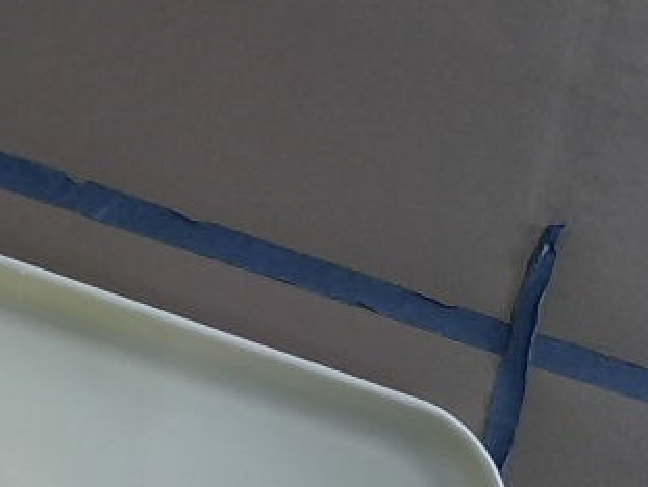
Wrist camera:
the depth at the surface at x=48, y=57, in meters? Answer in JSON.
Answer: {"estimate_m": 0.269}
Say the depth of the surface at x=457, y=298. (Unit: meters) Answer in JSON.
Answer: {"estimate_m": 0.284}
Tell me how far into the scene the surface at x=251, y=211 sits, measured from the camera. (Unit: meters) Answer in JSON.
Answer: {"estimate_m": 0.274}
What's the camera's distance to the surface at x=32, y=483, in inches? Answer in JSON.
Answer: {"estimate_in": 9.3}
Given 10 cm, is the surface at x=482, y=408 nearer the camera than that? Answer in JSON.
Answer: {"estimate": false}
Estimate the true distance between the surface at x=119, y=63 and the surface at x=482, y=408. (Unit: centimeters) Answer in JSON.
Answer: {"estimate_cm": 14.2}
